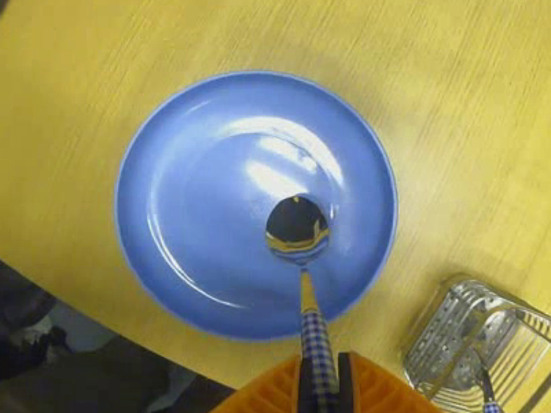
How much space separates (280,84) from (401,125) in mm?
99

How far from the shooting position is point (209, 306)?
13.12 inches

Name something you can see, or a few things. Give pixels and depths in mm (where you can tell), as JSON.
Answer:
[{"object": "blue plate", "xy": [209, 211], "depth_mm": 337}, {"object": "spoon", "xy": [307, 280]}, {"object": "wire cutlery holder", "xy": [489, 347]}]

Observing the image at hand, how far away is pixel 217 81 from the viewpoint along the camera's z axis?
0.307 m

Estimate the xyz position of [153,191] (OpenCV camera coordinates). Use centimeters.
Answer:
(-9.3, -1.2, 33.5)

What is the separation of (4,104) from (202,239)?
0.239 metres

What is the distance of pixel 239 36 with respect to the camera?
0.333 meters

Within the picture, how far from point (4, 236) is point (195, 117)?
22.5cm

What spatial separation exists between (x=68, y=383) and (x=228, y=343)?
0.984ft

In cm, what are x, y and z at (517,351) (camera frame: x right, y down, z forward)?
(19.9, 14.4, 32.2)

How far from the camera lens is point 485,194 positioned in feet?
1.065

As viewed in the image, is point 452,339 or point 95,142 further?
point 95,142

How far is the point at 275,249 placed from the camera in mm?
327

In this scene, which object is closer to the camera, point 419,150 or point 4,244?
point 419,150

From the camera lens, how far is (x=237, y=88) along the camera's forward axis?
1.030 feet

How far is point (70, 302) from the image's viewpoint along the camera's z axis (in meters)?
0.362

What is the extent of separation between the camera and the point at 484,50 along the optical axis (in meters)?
0.317
